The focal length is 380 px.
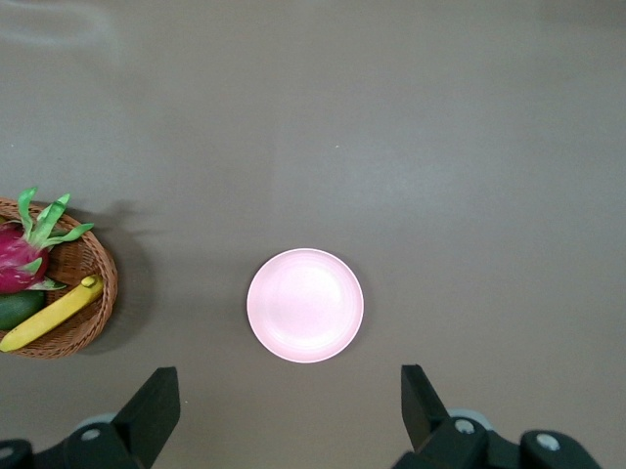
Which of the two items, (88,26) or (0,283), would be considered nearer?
(0,283)

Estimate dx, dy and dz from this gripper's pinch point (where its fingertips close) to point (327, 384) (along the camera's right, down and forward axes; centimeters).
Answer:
(3.2, 20.5, 51.0)

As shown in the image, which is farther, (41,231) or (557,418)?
(557,418)

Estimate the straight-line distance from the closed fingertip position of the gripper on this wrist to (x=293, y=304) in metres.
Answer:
0.49

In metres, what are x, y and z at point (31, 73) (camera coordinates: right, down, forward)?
(-0.490, -0.281, 0.649)

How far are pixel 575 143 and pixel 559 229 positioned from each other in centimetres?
14.9

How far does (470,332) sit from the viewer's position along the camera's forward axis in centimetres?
66.3

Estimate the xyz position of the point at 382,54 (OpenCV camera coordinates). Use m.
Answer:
(0.114, -0.308, 0.637)

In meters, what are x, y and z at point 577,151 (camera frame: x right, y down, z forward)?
(0.449, -0.144, 0.641)

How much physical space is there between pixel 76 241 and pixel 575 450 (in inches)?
28.71

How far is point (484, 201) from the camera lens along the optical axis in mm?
649

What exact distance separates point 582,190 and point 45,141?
0.94 metres

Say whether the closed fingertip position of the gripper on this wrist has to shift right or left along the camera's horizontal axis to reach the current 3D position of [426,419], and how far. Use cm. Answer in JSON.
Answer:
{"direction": "right", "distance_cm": 4.5}

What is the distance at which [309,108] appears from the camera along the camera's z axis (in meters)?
0.64

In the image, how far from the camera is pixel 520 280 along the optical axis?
656mm

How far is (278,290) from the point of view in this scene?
65.2cm

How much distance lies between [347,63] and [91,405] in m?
0.76

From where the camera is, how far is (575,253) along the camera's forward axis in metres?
0.65

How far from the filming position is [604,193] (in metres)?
0.64

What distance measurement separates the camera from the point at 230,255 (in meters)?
0.66

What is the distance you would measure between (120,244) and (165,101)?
0.863 feet

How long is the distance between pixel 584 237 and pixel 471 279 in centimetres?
20.7

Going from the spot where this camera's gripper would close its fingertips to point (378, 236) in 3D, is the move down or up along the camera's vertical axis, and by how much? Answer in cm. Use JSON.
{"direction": "up", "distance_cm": 5.8}

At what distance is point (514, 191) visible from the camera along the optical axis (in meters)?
0.65
